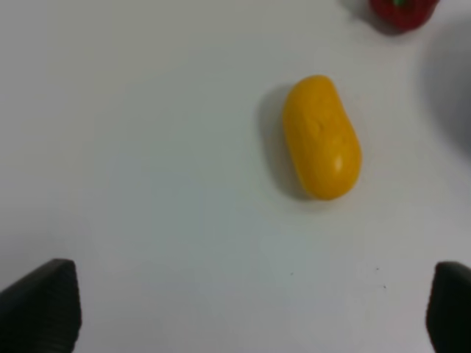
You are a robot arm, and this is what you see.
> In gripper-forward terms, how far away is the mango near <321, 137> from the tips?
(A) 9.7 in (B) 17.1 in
A
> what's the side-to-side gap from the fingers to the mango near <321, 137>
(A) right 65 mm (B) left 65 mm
A
